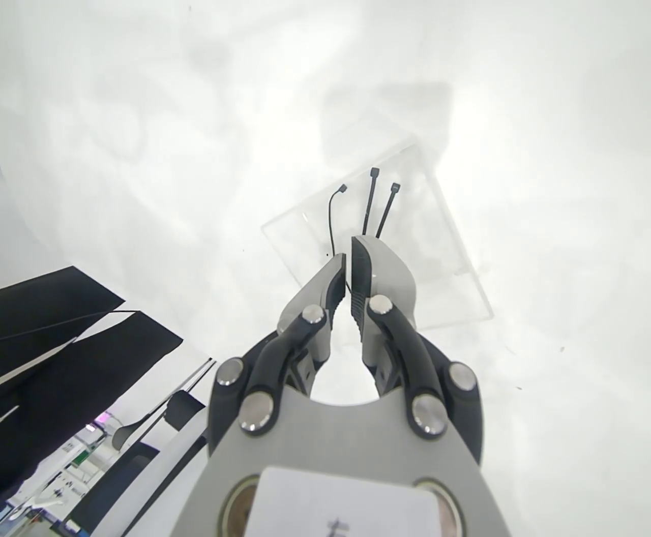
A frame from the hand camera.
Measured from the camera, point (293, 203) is 6.3 inches away.
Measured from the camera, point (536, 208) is 4.7 inches away.
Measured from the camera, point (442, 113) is 4.5 inches away.
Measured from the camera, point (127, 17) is 5.5 inches away.
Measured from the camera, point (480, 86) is 4.2 inches away.
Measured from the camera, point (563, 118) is 4.0 inches away.
